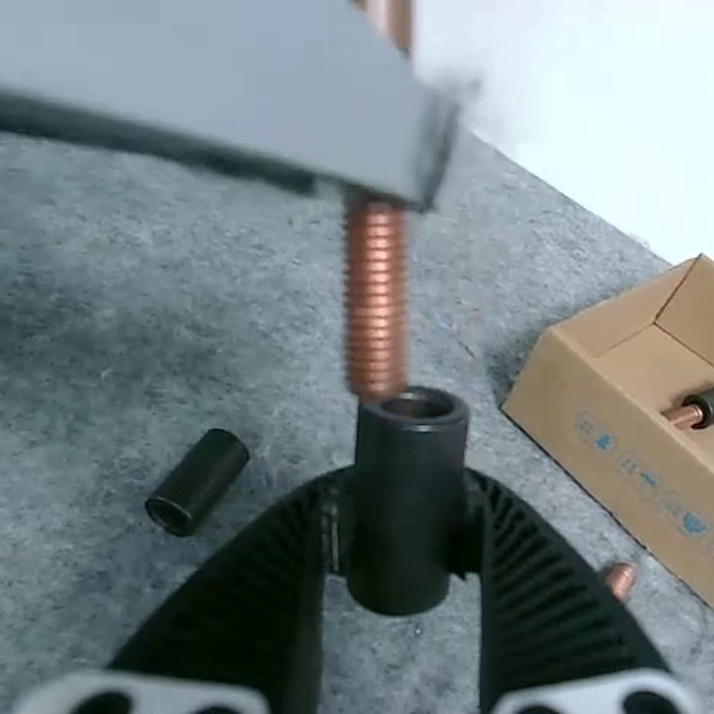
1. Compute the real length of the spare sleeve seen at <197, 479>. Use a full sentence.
Taking its longest dimension, the spare sleeve seen at <197, 479> measures about 3.8 cm.
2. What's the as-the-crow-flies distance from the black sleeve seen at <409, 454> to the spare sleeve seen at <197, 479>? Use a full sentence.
The black sleeve seen at <409, 454> and the spare sleeve seen at <197, 479> sit about 13.4 cm from each other.
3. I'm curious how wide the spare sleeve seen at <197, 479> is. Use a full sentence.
The real width of the spare sleeve seen at <197, 479> is roughly 1.8 cm.
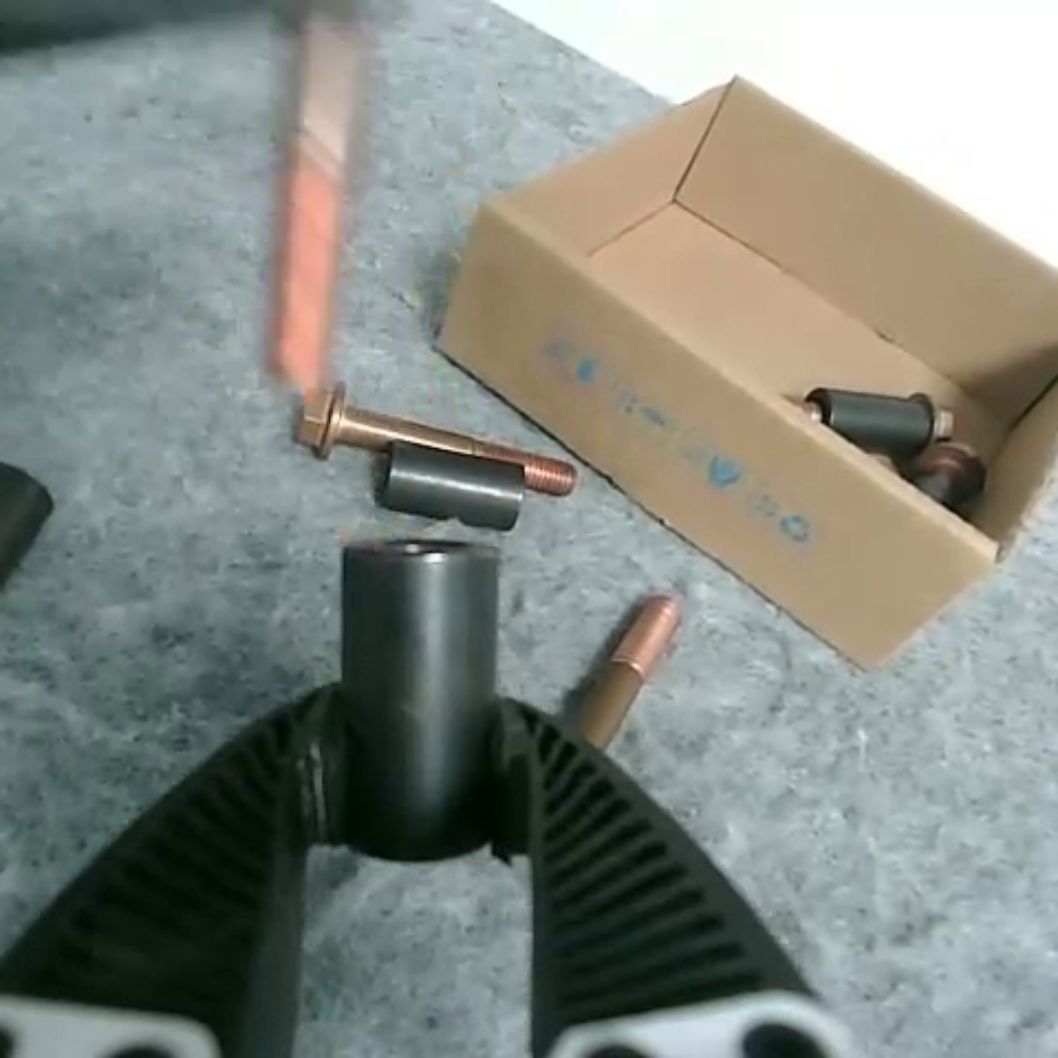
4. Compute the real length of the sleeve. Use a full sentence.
Taking its longest dimension, the sleeve measures about 3.7 cm.
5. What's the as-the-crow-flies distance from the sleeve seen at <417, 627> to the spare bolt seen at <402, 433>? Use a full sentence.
The sleeve and the spare bolt sit about 15.0 cm from each other.
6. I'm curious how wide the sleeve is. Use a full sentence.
The real width of the sleeve is roughly 1.8 cm.
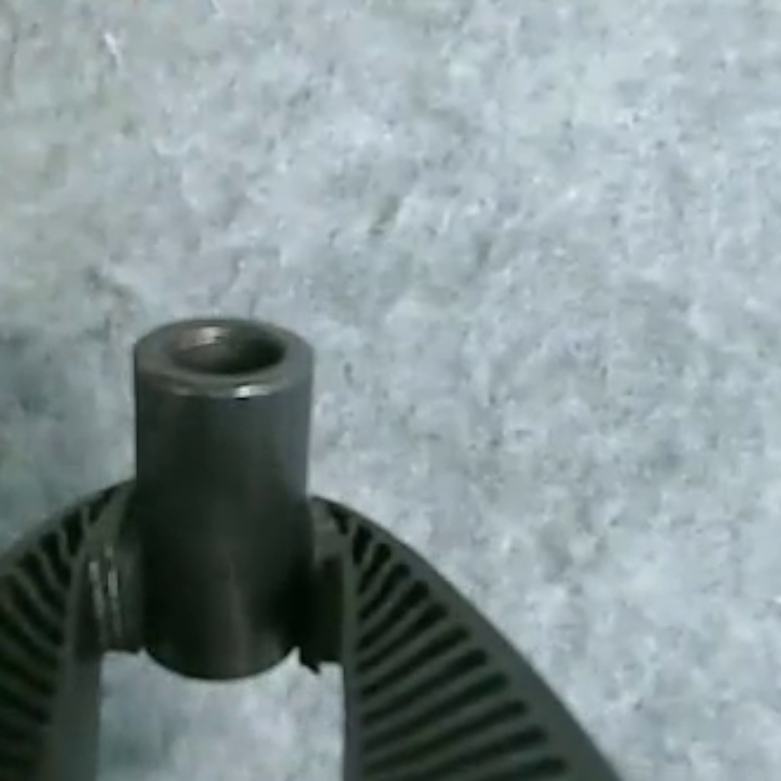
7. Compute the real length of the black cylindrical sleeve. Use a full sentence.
Taking its longest dimension, the black cylindrical sleeve measures about 4.0 cm.
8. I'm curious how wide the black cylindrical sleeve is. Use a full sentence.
The real width of the black cylindrical sleeve is roughly 1.8 cm.
